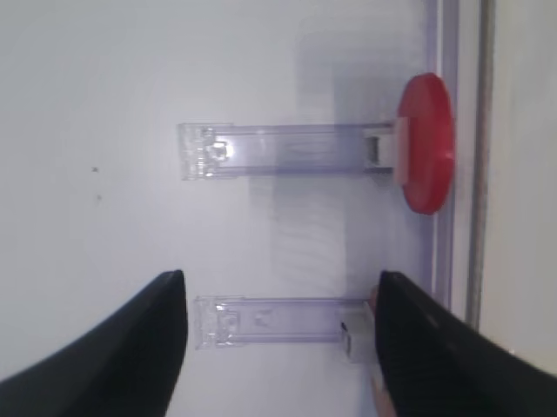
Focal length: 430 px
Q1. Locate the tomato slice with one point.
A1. (x=426, y=143)

